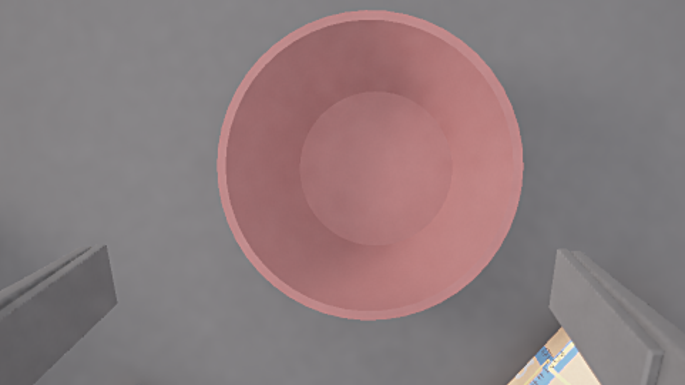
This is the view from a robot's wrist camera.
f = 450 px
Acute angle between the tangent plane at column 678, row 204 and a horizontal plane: 0°
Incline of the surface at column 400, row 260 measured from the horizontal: 55°
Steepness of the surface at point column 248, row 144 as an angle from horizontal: 58°
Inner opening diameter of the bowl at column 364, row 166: 8.3 centimetres
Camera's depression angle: 79°
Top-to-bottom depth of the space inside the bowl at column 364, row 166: 2.4 centimetres
